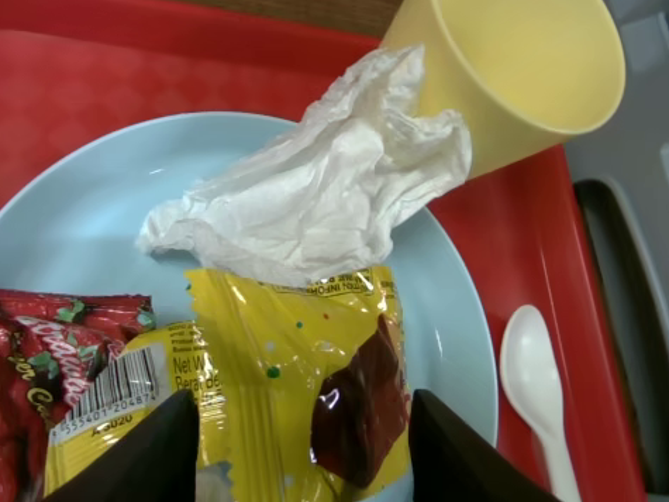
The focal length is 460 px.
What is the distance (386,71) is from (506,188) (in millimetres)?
126

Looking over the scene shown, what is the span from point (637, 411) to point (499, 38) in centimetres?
18.3

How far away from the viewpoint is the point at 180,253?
16.2 centimetres

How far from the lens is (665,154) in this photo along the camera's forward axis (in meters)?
0.210

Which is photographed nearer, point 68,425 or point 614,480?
point 68,425

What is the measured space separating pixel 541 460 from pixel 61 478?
0.600 ft

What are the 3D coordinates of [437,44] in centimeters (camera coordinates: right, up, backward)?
(2.9, 5.9, -13.2)

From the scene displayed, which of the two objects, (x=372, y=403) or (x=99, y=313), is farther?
(x=99, y=313)

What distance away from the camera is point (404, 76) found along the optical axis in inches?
5.31

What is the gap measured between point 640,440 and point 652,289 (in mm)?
72

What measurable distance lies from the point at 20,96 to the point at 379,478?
0.566 feet

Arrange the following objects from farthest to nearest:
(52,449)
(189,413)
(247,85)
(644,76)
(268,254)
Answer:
(644,76)
(247,85)
(268,254)
(52,449)
(189,413)

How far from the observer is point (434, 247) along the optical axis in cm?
18.8

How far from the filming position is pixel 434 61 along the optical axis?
134 mm

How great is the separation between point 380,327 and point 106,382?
72mm

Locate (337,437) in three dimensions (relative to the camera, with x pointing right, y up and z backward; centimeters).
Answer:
(0.0, -3.7, -9.0)

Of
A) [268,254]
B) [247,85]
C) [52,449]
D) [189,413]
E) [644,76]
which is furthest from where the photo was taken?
[644,76]

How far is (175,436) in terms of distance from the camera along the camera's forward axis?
7.2 centimetres

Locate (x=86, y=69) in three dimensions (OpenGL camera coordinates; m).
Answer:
(-0.095, 0.070, -0.169)

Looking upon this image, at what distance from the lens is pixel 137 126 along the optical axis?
14.8 cm

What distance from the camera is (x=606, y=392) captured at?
21.4 cm

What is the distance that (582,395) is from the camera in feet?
0.711

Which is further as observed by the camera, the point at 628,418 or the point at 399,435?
the point at 628,418
